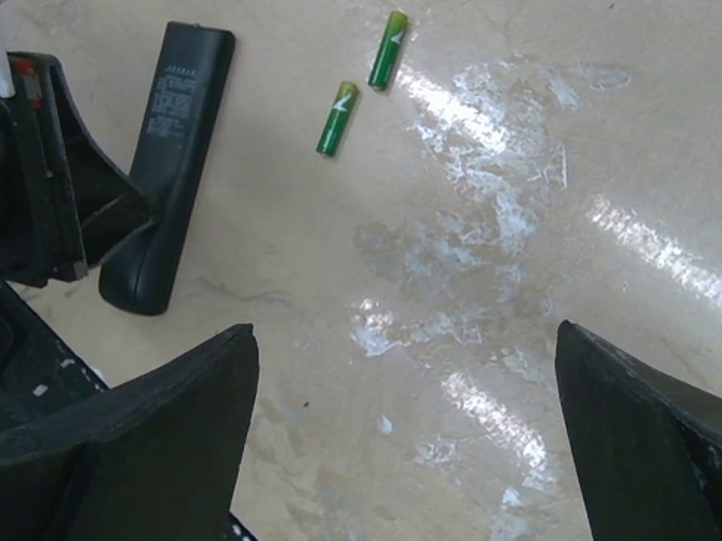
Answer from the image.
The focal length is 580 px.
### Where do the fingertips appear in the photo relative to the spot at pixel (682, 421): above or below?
above

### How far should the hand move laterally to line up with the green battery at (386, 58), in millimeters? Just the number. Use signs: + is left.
12

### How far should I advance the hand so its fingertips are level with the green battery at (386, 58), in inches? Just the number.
8.5

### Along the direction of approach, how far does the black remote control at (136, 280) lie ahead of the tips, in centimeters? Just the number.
13.8

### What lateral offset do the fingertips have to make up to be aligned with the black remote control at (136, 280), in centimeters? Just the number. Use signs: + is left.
16.6

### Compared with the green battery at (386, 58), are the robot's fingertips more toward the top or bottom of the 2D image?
bottom

